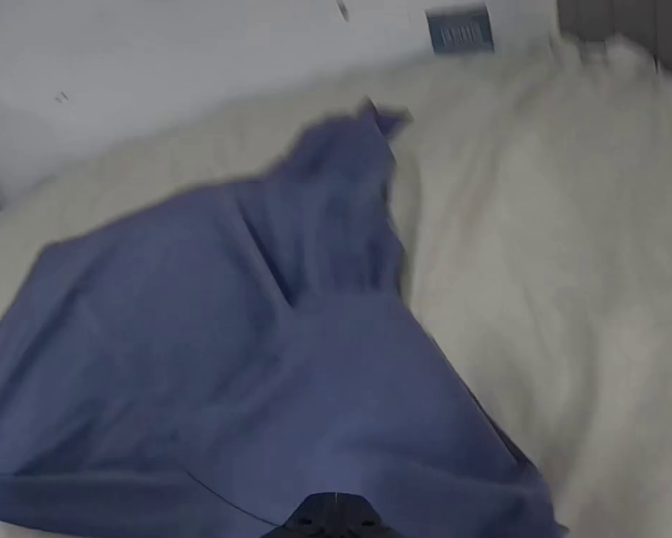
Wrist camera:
Query: Give me the range from the camera to pixel column 255, row 279. Reply in plain English.
Result: That's 35.8 cm.
Query: What's the straight distance from pixel column 21, row 97 over to pixel column 26, row 239? Reply in plain English.
Result: Looks like 84.9 cm.
Query: Now determine: pixel column 21, row 97 or pixel column 432, row 319, which is farther from the camera? Reply in plain English.
Result: Pixel column 21, row 97 is the more distant one.
Query: how much behind pixel column 638, row 529 is pixel column 26, row 239
Reply in plain English.
Result: Approximately 60.2 cm.
Query: Can you measure pixel column 286, row 241 to pixel column 646, row 103? Reply in plain English.
Result: roughly 51.8 cm
Query: How far does pixel column 286, row 241 lie from the point of view of this shot? Reply in plain English.
Result: I'd say 38.8 cm.
